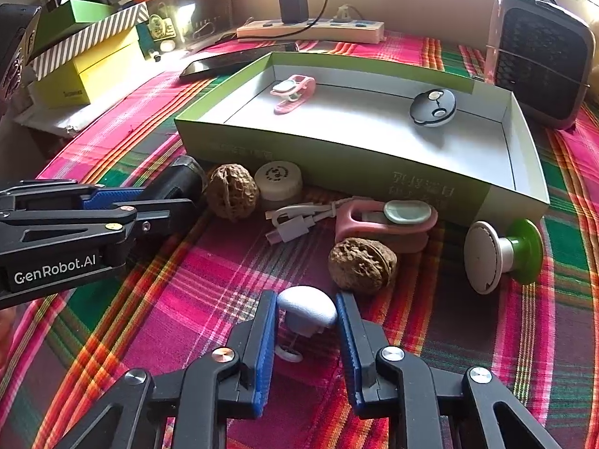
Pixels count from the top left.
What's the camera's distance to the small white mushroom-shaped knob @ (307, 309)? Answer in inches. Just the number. 4
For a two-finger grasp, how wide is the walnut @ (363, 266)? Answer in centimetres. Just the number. 3
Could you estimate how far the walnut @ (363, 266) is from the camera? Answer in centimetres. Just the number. 12
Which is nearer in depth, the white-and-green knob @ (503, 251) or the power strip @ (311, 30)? white-and-green knob
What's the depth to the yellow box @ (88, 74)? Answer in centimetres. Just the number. 34
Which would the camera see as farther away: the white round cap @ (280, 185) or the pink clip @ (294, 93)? pink clip
